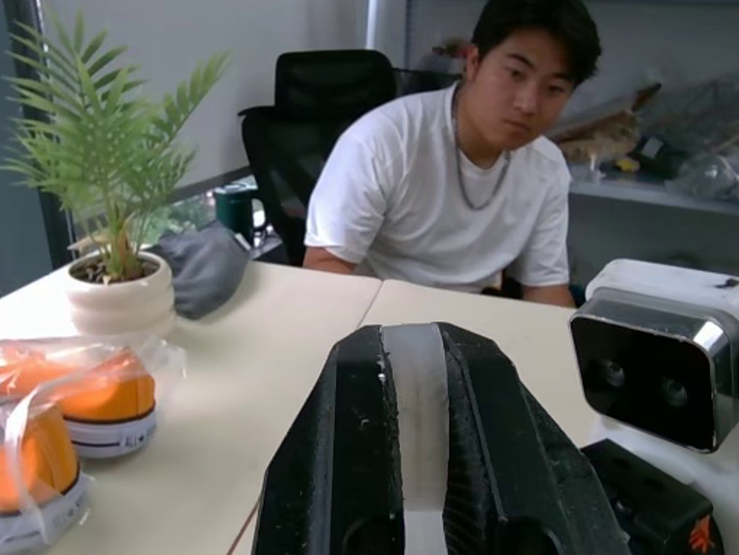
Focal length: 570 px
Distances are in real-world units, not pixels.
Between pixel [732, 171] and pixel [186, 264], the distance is 1322 mm.
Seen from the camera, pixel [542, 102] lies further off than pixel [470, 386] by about 829 mm.
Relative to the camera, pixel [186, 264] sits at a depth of 616 mm.
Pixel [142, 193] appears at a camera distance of 464 mm.
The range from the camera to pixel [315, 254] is 975 mm.
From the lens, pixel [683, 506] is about 148 mm away.
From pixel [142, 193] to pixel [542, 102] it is 666 mm.
